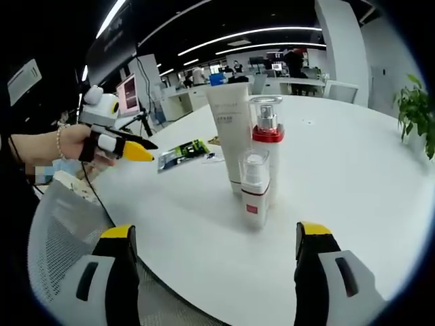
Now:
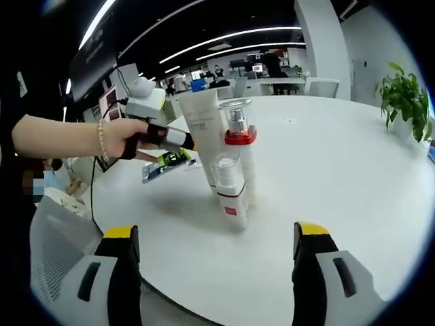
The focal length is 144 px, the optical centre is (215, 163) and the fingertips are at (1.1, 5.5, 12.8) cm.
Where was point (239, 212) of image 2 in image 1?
[260, 210]
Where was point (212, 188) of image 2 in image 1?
[233, 184]
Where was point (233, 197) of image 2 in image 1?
[258, 195]
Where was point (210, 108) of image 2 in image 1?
[239, 102]
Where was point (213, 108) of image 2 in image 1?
[242, 102]
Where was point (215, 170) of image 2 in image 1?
[243, 166]
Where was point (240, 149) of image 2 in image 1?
[267, 146]
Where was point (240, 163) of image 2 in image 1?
[268, 161]
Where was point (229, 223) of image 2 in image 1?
[247, 221]
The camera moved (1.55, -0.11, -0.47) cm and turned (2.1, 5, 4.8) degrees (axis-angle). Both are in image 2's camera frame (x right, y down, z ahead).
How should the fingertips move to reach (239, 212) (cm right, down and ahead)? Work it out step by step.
In image 1: (260, 210)
Lens distortion: too large to triangulate
Depth by eye ≈ 16.9 cm
Right of the camera ≈ 3.0 cm
Down from the camera ≈ 6.1 cm
Offset = (right, down, depth) − fingertips = (3.0, 6.1, 16.9) − (1.1, 5.5, 12.8) = (1.9, 0.6, 4.1) cm
Between the fingers? no
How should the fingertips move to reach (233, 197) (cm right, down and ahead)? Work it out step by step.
In image 1: (258, 195)
Lens distortion: too large to triangulate
Depth by eye ≈ 15.5 cm
Right of the camera ≈ 2.0 cm
Down from the camera ≈ 3.8 cm
Offset = (right, down, depth) − fingertips = (2.0, 3.8, 15.5) − (1.1, 5.5, 12.8) = (0.9, -1.7, 2.7) cm
Between the fingers? no
